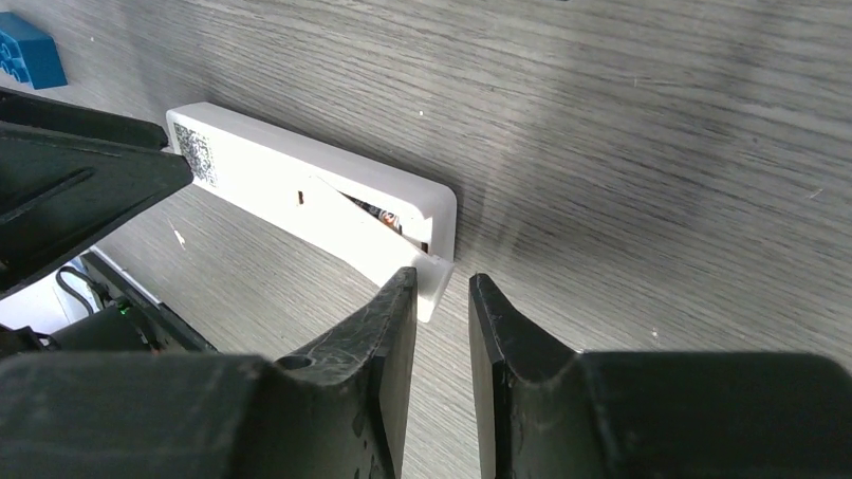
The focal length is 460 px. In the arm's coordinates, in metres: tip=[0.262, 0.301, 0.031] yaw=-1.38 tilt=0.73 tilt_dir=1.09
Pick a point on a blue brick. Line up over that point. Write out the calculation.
Blue brick: pixel (29, 56)
Spot straight below the gripper: (441, 278)
Error right in the image ≈ -0.324 m
Error up in the image ≈ 0.049 m
Image right, in the arm's axes = (cos(yaw), sin(yaw)) = (cos(-1.38), sin(-1.38)) = (0.190, -0.982)
Image up, in the arm's axes = (-sin(yaw), cos(yaw)) = (0.982, 0.190)
Move = error right × image right + error up × image up = -0.324 × (0.190, -0.982) + 0.049 × (0.982, 0.190) = (-0.013, 0.327) m
Target = tip + move = (0.262, 0.301) + (-0.013, 0.327) = (0.249, 0.628) m
Length of the move = √((-0.013)² + 0.327²) = 0.327 m
Lined up to begin with (within 0.02 m)? 0.327 ≥ 0.02, so no
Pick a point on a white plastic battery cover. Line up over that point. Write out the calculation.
White plastic battery cover: pixel (281, 174)
Spot straight below the gripper: (441, 278)
Error right in the image ≈ -0.072 m
Error up in the image ≈ 0.022 m
Image right, in the arm's axes = (cos(yaw), sin(yaw)) = (cos(-1.38), sin(-1.38)) = (0.190, -0.982)
Image up, in the arm's axes = (-sin(yaw), cos(yaw)) = (0.982, 0.190)
Move = error right × image right + error up × image up = -0.072 × (0.190, -0.982) + 0.022 × (0.982, 0.190) = (0.008, 0.075) m
Target = tip + move = (0.262, 0.301) + (0.008, 0.075) = (0.270, 0.376) m
Length of the move = √(0.008² + 0.075²) = 0.075 m
Lined up to begin with (within 0.02 m)? 0.075 ≥ 0.02, so no
